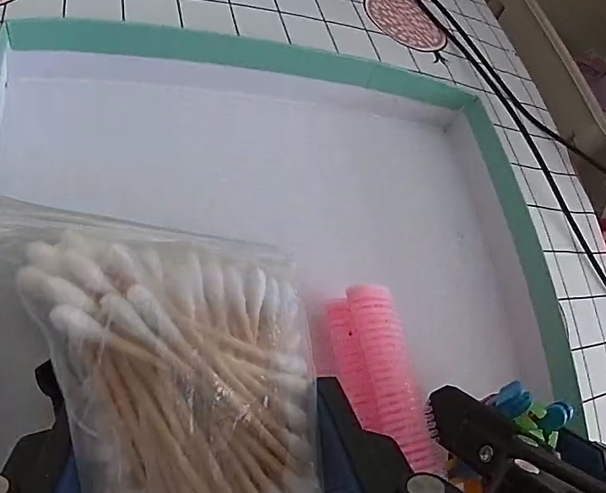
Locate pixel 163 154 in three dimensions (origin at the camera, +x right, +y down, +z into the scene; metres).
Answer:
(-0.053, -0.036, 0.193)

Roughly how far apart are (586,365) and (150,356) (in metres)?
0.255

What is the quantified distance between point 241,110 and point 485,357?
0.507 feet

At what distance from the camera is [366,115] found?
0.254 meters

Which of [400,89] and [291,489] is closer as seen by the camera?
[291,489]

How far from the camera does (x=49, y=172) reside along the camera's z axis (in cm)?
16.9

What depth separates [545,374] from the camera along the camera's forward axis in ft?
0.713

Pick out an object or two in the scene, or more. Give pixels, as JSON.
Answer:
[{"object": "black cable", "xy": [484, 67]}]

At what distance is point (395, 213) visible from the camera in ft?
0.766

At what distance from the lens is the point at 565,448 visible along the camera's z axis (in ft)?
0.539

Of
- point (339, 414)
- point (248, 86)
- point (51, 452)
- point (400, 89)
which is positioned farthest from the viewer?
point (400, 89)

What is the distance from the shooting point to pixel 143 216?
0.179 metres

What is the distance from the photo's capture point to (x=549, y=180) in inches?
11.68

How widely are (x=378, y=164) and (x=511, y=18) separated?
0.374 m

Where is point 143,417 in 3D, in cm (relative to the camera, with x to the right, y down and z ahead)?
(-3.2, 3.5, 9.8)

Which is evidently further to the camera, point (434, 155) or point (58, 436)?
point (434, 155)

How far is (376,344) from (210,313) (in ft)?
0.229

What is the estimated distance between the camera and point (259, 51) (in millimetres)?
211
